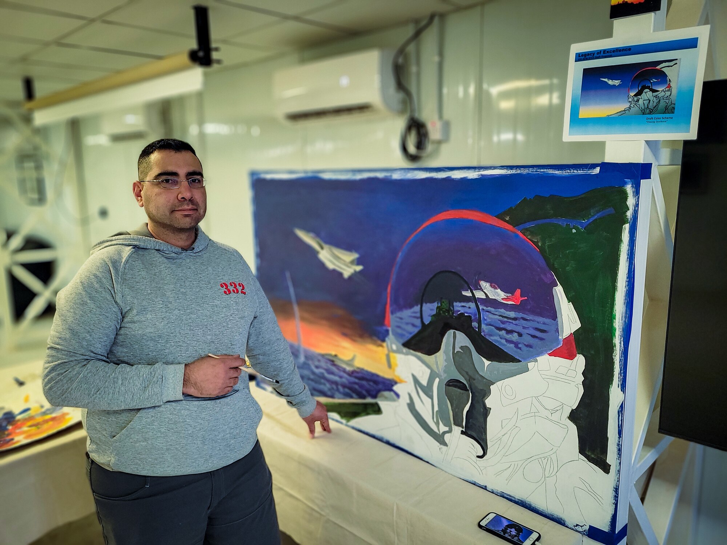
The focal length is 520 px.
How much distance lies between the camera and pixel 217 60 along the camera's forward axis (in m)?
2.55

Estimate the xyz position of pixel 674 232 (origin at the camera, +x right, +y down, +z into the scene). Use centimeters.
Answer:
(84, -11, 139)

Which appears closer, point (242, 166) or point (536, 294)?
point (536, 294)

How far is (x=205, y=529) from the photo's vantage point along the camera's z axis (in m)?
1.39

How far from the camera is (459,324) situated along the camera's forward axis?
1.57 meters

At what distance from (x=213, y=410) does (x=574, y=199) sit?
1055mm

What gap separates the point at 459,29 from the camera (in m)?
2.51

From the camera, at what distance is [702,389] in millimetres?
1283

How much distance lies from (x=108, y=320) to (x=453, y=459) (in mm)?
1089

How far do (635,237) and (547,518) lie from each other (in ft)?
2.62

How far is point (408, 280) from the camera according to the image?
1711 millimetres

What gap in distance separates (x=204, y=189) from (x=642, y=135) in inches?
43.0

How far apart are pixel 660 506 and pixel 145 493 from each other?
5.19ft

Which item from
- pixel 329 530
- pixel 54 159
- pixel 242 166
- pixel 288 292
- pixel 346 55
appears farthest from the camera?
pixel 54 159

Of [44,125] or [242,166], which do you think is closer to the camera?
[242,166]

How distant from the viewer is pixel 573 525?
1.37 m

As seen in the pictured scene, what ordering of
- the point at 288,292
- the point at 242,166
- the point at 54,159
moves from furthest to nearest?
the point at 54,159, the point at 242,166, the point at 288,292

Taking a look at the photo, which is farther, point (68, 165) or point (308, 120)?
point (68, 165)

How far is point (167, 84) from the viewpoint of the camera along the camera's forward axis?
2699 millimetres

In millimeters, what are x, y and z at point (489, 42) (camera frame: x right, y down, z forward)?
(590, -1077, 2414)

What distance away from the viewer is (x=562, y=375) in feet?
4.45

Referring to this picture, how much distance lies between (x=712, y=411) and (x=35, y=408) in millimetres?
2360

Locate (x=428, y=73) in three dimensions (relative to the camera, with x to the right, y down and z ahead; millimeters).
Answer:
(336, -1032, 2666)
